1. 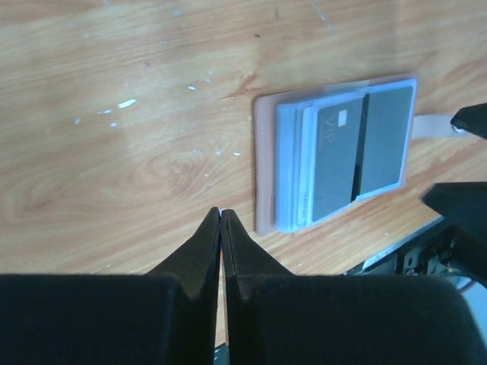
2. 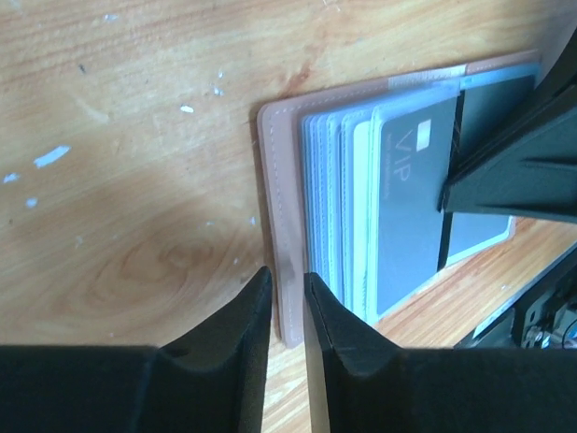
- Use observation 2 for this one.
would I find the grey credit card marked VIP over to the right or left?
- Right
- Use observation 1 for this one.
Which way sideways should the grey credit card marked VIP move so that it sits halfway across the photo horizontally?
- Left
